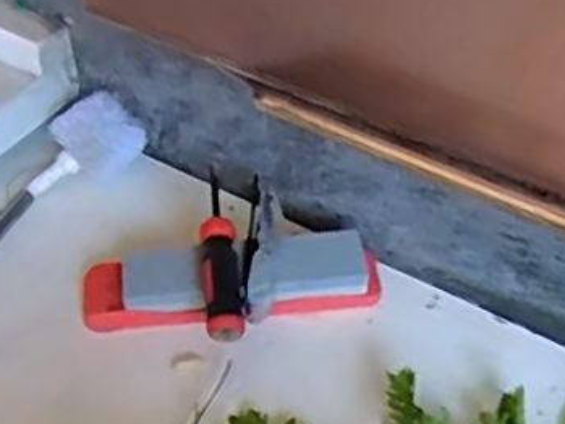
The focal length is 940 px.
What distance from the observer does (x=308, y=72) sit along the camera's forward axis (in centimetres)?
31.7

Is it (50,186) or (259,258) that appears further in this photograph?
(50,186)

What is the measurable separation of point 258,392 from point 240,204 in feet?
0.689

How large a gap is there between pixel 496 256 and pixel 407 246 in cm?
8.0

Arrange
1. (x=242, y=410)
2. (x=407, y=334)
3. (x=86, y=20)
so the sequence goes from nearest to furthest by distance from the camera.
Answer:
1. (x=242, y=410)
2. (x=407, y=334)
3. (x=86, y=20)

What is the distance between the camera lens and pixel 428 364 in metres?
0.777

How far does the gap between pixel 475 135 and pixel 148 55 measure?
0.611 metres

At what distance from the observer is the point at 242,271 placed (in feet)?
2.466

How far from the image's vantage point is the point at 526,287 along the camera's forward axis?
2.478 ft

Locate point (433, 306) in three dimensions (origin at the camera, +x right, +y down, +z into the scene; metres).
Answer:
(0.125, 0.079, 0.799)

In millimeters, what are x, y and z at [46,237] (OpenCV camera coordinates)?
(-208, 22, 823)

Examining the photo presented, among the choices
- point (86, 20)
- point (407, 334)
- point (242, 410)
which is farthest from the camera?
point (86, 20)

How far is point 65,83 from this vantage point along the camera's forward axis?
0.906m

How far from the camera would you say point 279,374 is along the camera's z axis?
0.733 meters

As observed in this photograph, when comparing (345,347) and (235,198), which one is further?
(235,198)

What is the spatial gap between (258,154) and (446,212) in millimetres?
178

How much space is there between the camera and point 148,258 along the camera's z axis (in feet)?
2.541

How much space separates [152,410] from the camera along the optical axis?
0.705 metres

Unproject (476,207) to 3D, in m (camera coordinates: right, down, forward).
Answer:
(0.152, -0.003, 0.748)

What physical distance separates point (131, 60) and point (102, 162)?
9.9 cm

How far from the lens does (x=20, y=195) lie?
859 mm

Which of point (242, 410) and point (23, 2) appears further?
point (23, 2)

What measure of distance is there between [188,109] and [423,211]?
0.237m
